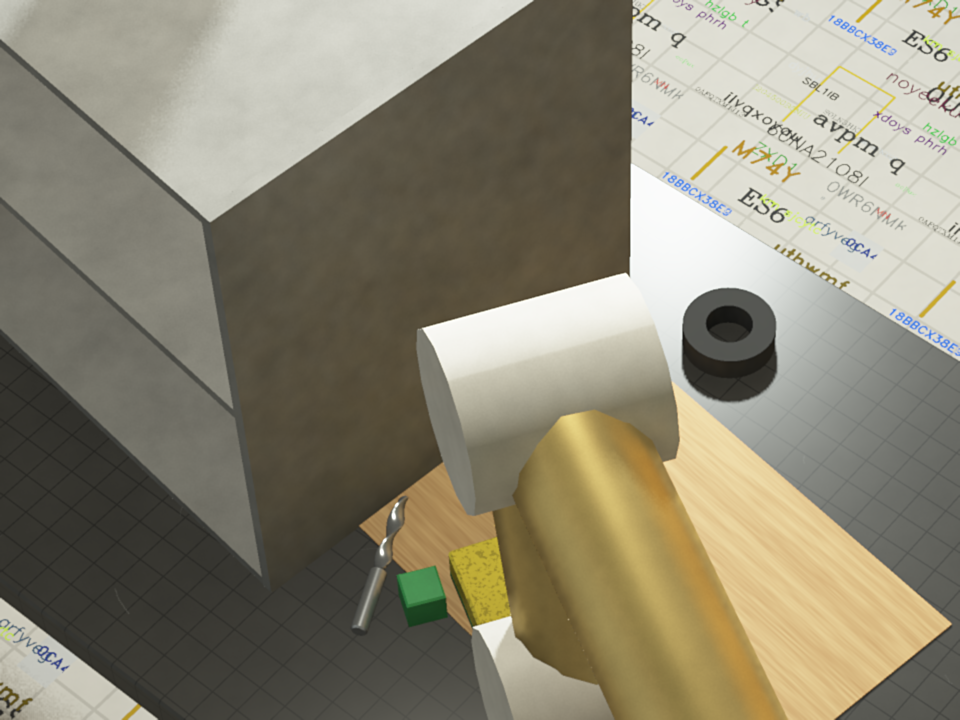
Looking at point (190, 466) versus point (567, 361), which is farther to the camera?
point (190, 466)

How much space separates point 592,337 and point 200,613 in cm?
49.7

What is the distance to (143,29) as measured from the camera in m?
1.69

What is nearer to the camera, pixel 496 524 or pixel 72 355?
pixel 496 524

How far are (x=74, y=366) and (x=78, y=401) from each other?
3.0 centimetres

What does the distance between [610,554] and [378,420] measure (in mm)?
433

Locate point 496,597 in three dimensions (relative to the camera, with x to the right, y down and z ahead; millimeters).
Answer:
(10, 149, 1850)

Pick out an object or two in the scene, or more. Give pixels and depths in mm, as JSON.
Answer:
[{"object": "block", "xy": [422, 596], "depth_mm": 1854}]

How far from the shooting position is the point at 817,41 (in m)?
3.02

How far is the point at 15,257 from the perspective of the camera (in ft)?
6.76

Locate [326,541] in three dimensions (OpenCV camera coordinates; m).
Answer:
(-0.099, 0.117, 1.902)

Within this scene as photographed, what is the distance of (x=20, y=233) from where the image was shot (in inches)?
81.61

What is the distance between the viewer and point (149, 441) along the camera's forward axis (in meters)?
1.96

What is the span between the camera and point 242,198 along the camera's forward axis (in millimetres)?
1610

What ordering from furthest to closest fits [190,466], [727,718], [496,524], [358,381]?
[190,466]
[358,381]
[496,524]
[727,718]

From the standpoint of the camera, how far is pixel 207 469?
1943 mm

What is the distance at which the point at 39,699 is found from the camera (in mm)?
2574

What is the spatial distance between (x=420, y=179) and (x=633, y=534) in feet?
1.16
